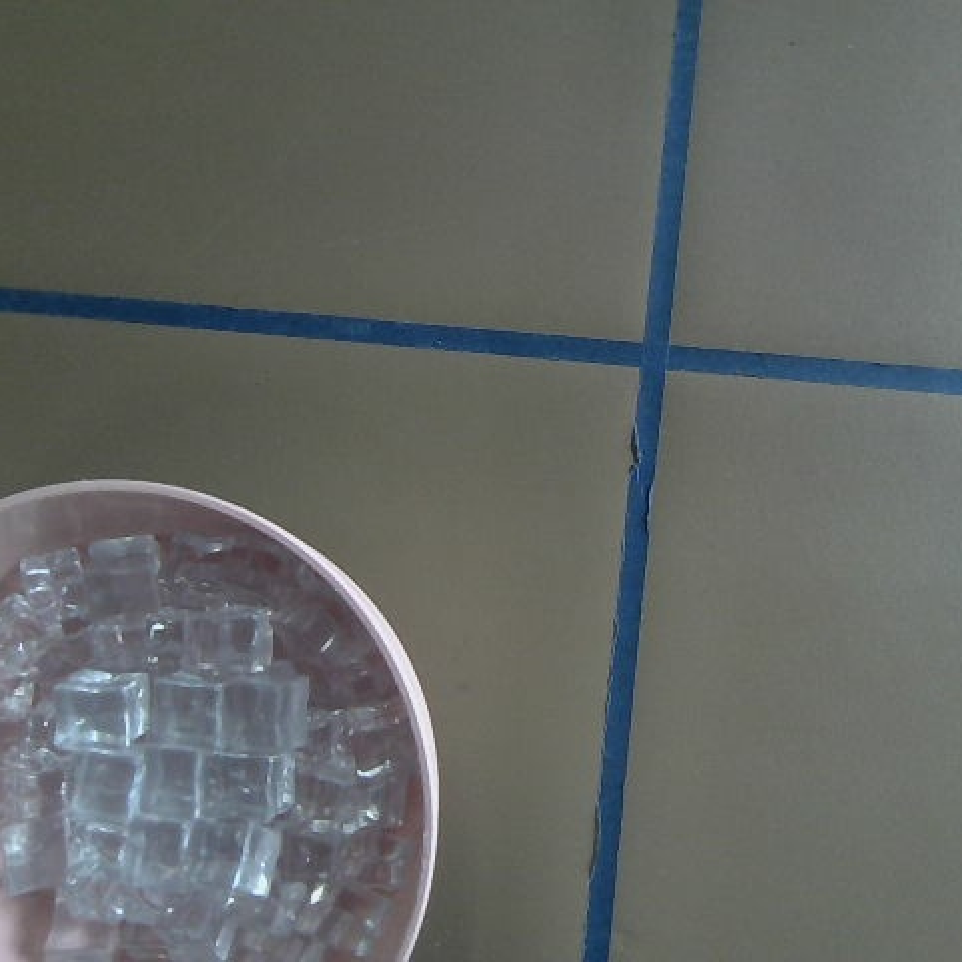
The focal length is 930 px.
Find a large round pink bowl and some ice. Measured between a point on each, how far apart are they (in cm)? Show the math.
Large round pink bowl: pixel (43, 520), depth ~ 30.2 cm
Ice: pixel (101, 710), depth ~ 31.5 cm
Difference across the image ~ 6.7 cm
Depth difference = 31.5 - 30.2 = 1.3 cm
Distance = sqrt(difference across the image**2 + depth difference**2) = sqrt(6.7**2 + 1.3**2) = 6.8 cm
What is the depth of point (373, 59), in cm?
38.6
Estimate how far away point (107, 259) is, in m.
0.387
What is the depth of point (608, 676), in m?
0.371
